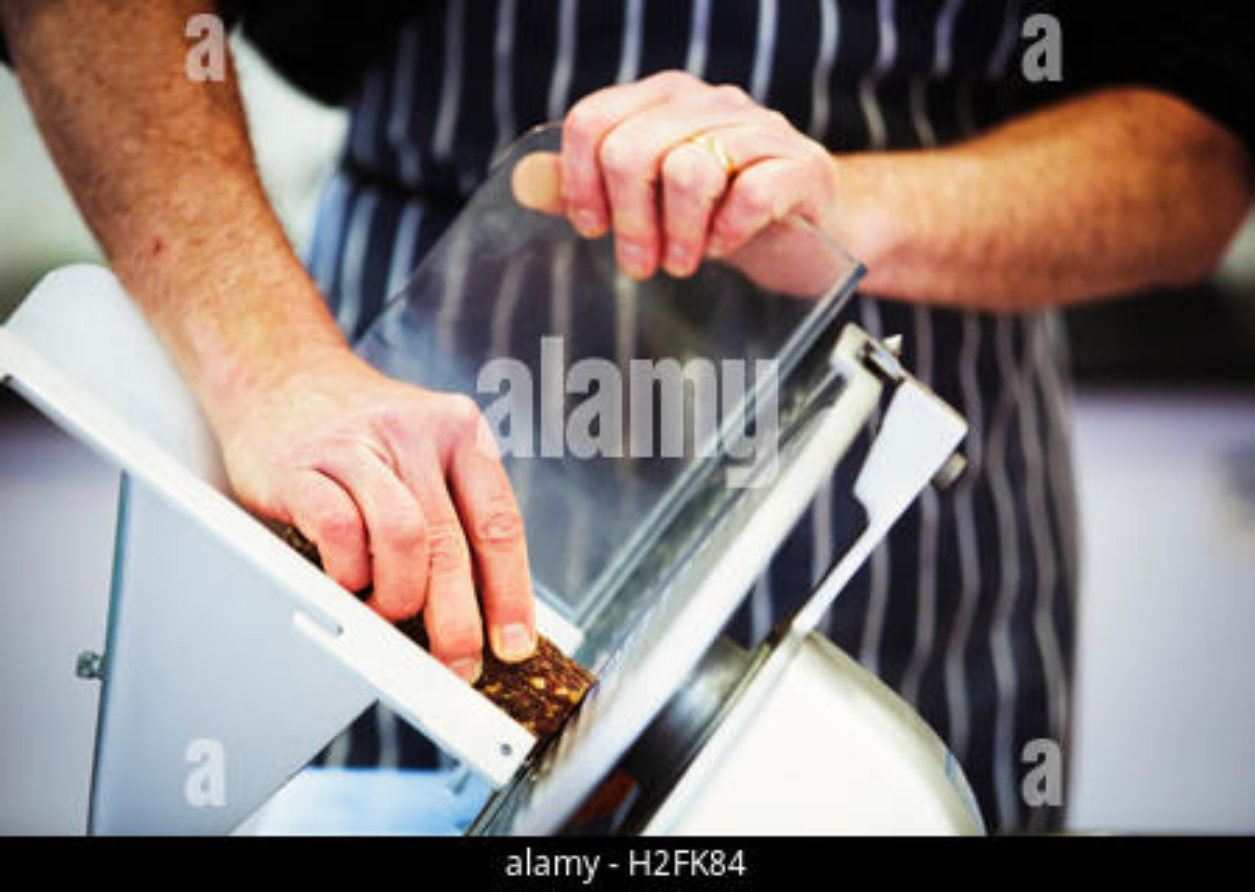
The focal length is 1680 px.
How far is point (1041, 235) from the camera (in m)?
0.850
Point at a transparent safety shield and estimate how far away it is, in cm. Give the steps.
Location: (614, 380)
Edges: (419, 268), (759, 469)
Apparent span = √((759 - 419)² + (469 - 268)²) = 395 px
Actual span ≈ 18.0 cm
Distance from the camera = focal length × actual span / apparent span = 1680 × 18.0 / 395 = 76.6 cm
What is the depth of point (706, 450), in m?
0.764
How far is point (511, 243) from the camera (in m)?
0.751
